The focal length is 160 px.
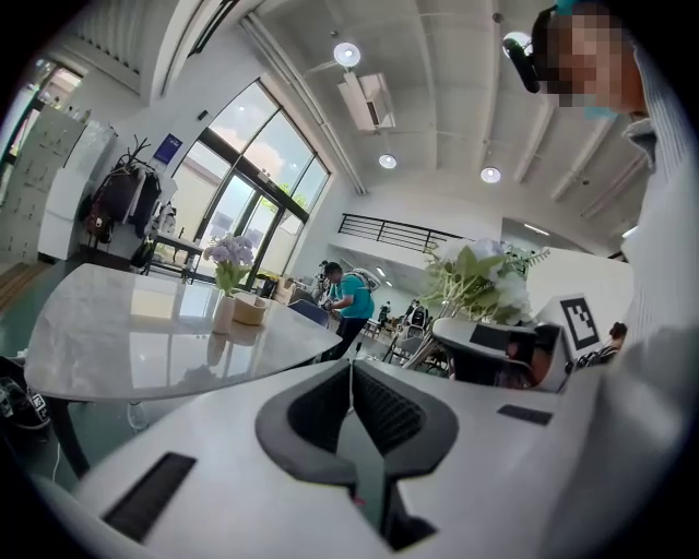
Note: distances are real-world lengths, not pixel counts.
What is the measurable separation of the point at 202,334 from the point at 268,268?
4.305 metres

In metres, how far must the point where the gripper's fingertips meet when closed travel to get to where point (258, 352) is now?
0.512

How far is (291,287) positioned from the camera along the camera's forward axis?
4.299 metres

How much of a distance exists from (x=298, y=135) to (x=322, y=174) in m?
1.446

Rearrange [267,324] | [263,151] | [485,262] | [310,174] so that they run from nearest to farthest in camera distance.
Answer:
[485,262], [267,324], [263,151], [310,174]

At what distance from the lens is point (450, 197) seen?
449.5 centimetres

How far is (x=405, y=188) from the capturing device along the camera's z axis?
506.0 cm

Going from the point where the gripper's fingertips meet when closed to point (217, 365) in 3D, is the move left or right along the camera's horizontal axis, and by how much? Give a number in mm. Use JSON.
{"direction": "left", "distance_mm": 344}

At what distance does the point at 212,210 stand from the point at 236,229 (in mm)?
737

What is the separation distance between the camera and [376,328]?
5235 mm

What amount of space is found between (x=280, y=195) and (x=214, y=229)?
6.051 feet

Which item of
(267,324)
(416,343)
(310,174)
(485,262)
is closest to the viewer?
(485,262)

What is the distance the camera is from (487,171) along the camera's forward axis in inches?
120.49

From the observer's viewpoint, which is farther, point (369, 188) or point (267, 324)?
point (369, 188)

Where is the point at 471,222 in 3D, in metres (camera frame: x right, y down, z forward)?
(3.725, -1.742, 4.192)

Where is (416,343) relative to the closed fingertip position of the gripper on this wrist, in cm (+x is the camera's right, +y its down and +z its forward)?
(97.5, 88.1, 209.3)

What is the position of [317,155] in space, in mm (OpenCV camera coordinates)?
(-966, -3791, 4296)

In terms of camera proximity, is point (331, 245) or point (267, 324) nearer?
point (267, 324)

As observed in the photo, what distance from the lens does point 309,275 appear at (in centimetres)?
530.7

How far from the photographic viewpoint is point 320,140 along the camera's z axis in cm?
382.4

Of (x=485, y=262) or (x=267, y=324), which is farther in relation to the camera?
(x=267, y=324)

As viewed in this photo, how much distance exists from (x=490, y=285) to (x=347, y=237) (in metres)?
5.645

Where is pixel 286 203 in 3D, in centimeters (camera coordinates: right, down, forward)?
(-169.5, -206.7, 410.3)

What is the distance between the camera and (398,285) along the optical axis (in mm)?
6023

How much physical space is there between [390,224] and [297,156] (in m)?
3.464

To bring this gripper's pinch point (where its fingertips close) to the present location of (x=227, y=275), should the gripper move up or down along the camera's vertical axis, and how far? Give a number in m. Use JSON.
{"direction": "up", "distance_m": 0.064}

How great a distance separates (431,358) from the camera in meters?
3.396
